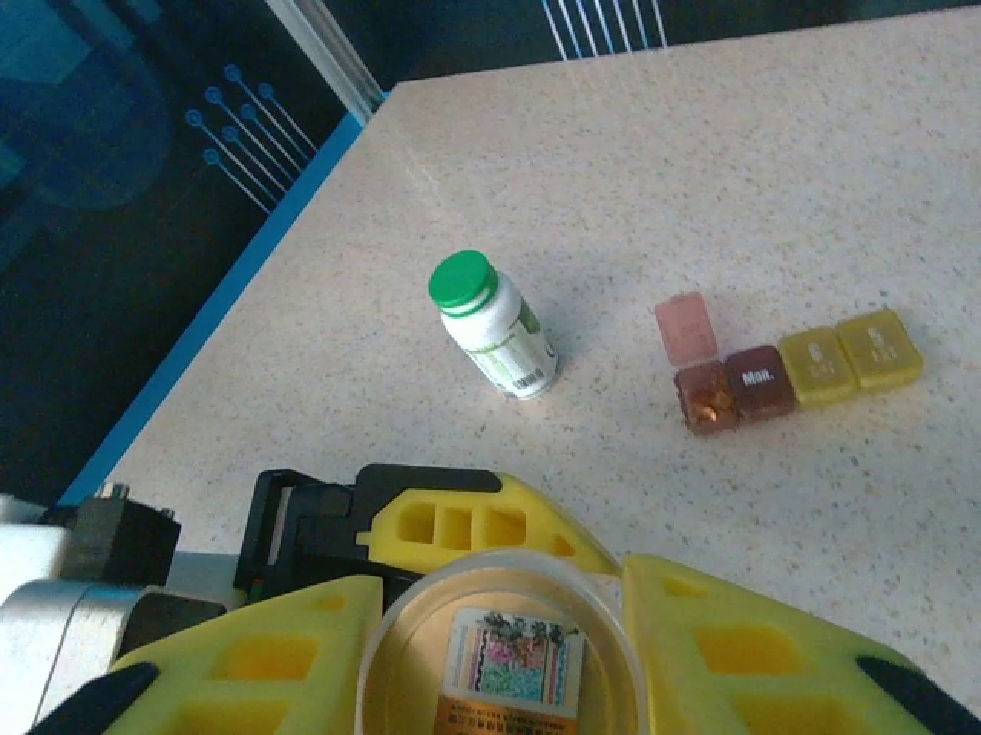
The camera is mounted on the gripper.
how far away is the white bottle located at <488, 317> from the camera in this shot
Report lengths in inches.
13.7 inches
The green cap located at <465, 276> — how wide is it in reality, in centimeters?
3.8 centimeters
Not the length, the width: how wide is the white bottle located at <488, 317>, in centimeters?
4.6 centimeters
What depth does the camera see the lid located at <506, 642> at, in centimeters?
8.2 centimeters
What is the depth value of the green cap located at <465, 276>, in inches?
13.5 inches
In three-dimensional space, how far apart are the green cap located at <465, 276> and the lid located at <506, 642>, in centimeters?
27.8 centimeters
